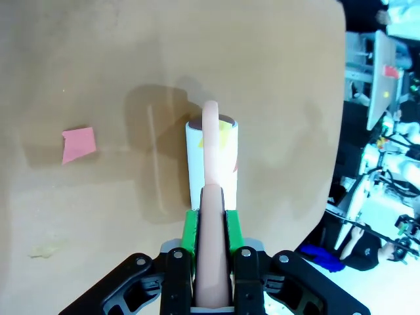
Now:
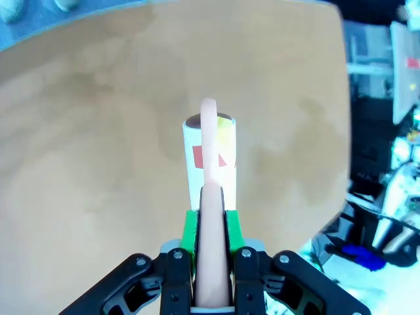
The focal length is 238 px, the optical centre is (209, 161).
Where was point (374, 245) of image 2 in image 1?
[336, 247]
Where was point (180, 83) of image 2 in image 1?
[173, 69]
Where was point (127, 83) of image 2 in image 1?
[93, 61]
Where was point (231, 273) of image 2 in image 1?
on the gripper
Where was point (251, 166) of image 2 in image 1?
[247, 184]
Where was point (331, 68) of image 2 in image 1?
[333, 71]
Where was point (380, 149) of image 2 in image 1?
[349, 154]
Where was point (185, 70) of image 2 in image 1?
[183, 50]
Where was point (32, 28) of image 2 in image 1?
out of view
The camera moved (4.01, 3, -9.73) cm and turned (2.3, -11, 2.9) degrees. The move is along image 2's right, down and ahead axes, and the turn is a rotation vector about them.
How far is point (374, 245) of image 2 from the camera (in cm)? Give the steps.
Match in image 1: (336, 247)
Lens distortion: too large to triangulate
Depth ≈ 144.1 cm
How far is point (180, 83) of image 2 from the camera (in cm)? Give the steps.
Match in image 1: (173, 69)
Lens distortion: too large to triangulate
Depth ≈ 28.9 cm
